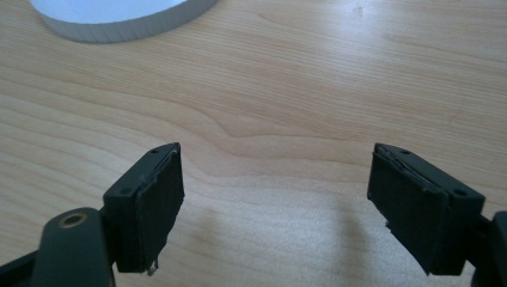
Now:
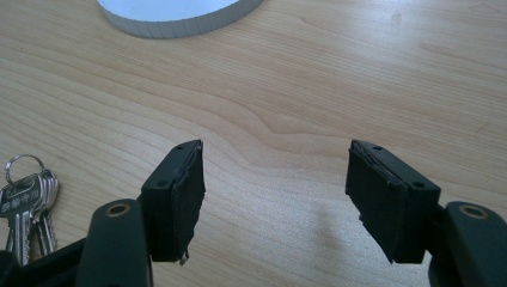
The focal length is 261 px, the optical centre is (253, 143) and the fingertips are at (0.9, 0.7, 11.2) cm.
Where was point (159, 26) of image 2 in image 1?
[103, 29]
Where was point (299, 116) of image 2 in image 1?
[259, 116]
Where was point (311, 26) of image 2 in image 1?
[271, 23]
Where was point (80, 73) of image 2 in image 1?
[10, 84]
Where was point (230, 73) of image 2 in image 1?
[182, 75]
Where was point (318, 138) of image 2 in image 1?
[281, 139]
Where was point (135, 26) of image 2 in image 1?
[76, 30]
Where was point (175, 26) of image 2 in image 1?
[120, 28]
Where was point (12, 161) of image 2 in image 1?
out of view
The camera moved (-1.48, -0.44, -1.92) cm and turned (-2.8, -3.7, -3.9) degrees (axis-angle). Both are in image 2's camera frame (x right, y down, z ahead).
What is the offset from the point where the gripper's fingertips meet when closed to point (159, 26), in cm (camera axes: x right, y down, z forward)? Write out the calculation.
Same point in image 1: (103, 29)
Lens distortion: small
With the camera's turn undone = (103, 29) rotated by (2.8, 3.7, 3.9) degrees = (130, 8)
Shift in x = 130 - 159 = -29 px
Pixels from centre = 130 - 253 = -123 px
Depth = (focal length * move right - pixels from centre * move ahead) / shift = (261 * (-1.48) - (-123) * (-1.92)) / (-29) = (-386.28 - 236.16) / (-29) = -622.44 / (-29) = 21.5 cm
Right of the camera = (x - centre x) * depth / focal length = (159 - 253) * 21.5 / 261 = -7.7 cm
Down from the camera = (y - centre y) * depth / focal length = (26 - 143) * 21.5 / 261 = -9.6 cm
Offset = (right, down, depth) - fingertips = (-7.7, -9.6, 21.5) - (0.9, 0.7, 11.2) = (-8.6, -10.3, 10.3) cm
Would closing now pinch that exact spot? no
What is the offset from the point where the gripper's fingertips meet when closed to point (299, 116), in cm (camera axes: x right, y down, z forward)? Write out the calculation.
Same point in image 1: (259, 116)
Lens distortion: small
With the camera's turn undone = (259, 116) rotated by (2.8, 3.7, 3.9) degrees = (278, 104)
Shift in x = 278 - 299 = -21 px
Pixels from centre = 278 - 253 = 25 px
Depth = (focal length * move right - pixels from centre * move ahead) / shift = (261 * (-1.48) - 25 * (-1.92)) / (-21) = (-386.28 - (-48)) / (-21) = -338.28 / (-21) = 16.1 cm
Right of the camera = (x - centre x) * depth / focal length = (299 - 253) * 16.1 / 261 = 2.8 cm
Down from the camera = (y - centre y) * depth / focal length = (116 - 143) * 16.1 / 261 = -1.7 cm
Offset = (right, down, depth) - fingertips = (2.8, -1.7, 16.1) - (0.9, 0.7, 11.2) = (1.9, -2.4, 4.9) cm
Would closing now pinch that exact spot? no
